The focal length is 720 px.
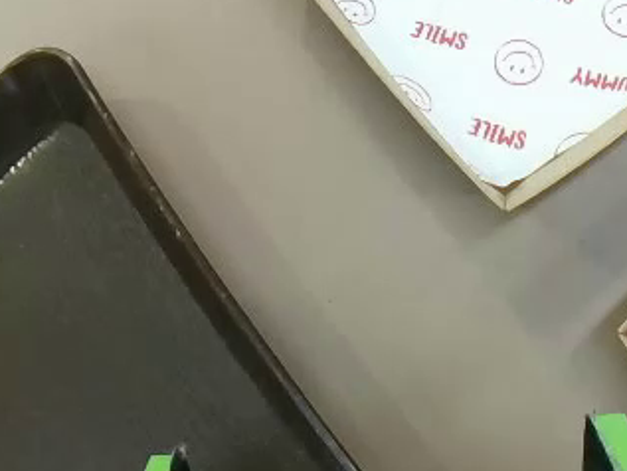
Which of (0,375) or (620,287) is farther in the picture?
(0,375)

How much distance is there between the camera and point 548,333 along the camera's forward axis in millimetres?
232

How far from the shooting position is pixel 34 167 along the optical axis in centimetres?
28.2

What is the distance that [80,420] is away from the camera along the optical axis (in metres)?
0.261

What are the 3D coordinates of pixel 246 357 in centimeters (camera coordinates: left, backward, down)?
(2.4, -24.9, 4.3)

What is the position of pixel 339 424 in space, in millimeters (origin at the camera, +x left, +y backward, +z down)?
(-8, -244, 66)

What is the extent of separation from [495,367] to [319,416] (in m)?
0.062

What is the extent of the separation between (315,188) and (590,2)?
0.122 metres

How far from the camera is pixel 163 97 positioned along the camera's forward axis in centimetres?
27.6

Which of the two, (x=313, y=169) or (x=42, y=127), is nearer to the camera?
(x=313, y=169)

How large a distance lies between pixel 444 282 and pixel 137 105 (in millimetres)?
138

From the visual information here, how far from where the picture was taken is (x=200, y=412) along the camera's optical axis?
0.250 metres

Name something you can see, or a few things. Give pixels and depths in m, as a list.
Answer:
- brown tray (4, 325): 0.275 m

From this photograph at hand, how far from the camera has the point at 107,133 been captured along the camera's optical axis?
26.6cm

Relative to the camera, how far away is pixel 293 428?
0.794ft

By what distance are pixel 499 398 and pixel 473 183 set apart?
2.96 inches

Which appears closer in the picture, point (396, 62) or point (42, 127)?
point (396, 62)

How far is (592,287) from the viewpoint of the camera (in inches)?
9.10
